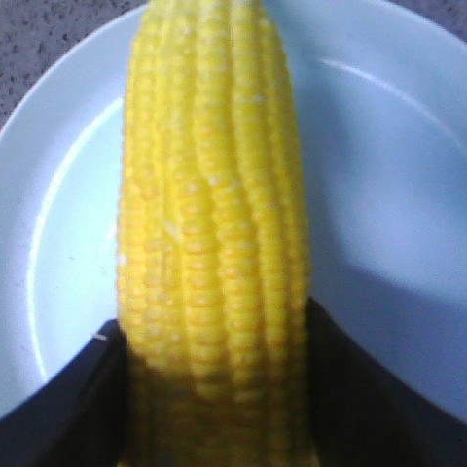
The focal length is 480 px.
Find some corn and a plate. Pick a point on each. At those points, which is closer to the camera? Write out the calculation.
Corn: at (213, 269), depth ≈ 10.6 cm
Plate: at (412, 124), depth ≈ 13.6 cm
Depths: 10.6 < 13.6
Closer: corn
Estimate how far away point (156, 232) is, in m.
0.112
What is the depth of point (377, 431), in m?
0.071
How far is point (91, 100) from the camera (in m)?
0.159
